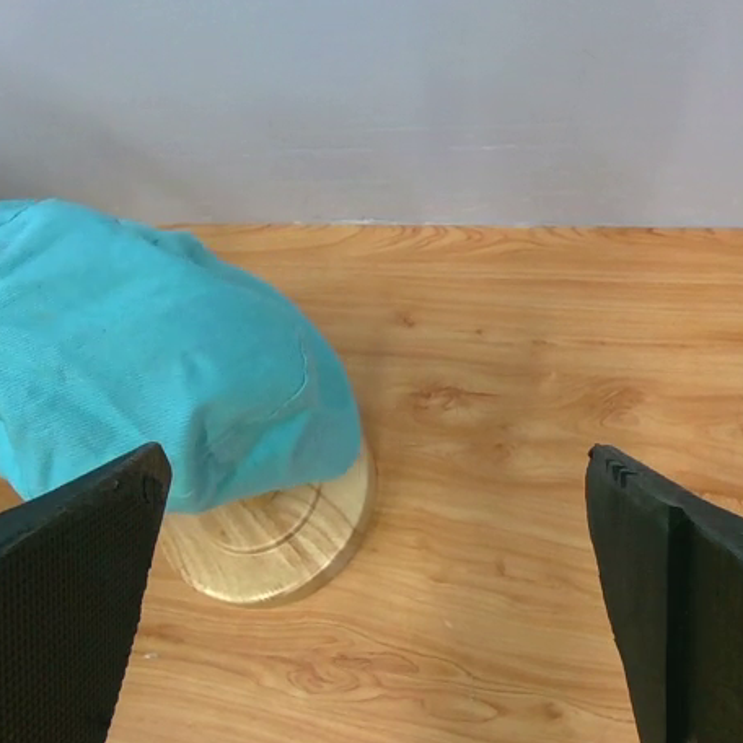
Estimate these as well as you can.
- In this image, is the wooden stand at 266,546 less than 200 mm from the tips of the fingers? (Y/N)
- N
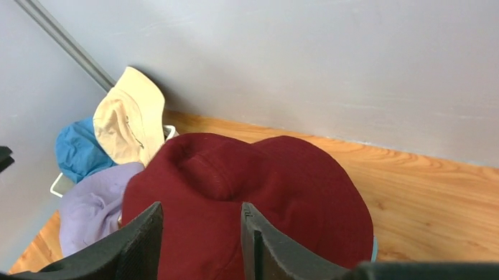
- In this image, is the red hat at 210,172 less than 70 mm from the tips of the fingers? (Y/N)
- N
